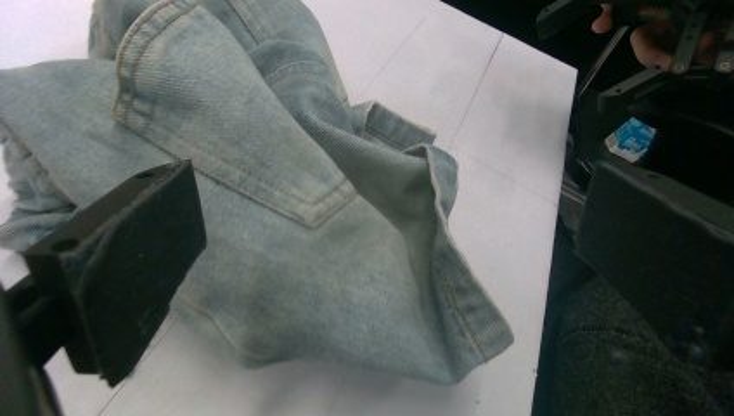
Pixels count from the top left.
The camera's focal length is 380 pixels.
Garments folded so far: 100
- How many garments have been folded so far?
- 100 garments
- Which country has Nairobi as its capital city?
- Kenya
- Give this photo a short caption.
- Crumpled light denim on a white table
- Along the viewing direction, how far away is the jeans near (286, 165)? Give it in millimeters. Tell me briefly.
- In this image, the depth of the jeans near (286, 165) is roughly 148 millimeters.
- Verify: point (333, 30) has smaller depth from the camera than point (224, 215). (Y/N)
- N
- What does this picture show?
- A piece of faded blue denim clothing lies crumpled on a white surface, with dark gripper jaws on either side of the view.
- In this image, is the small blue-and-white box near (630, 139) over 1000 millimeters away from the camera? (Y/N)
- N
